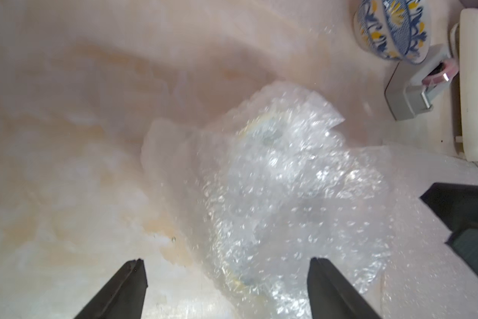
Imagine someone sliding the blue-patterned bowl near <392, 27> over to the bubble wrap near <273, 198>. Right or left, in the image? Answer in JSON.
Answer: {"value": "left"}
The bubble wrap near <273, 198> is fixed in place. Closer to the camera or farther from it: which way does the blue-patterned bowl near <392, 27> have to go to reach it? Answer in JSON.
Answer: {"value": "closer"}
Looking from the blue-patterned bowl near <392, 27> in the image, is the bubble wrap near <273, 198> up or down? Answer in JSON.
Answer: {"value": "down"}
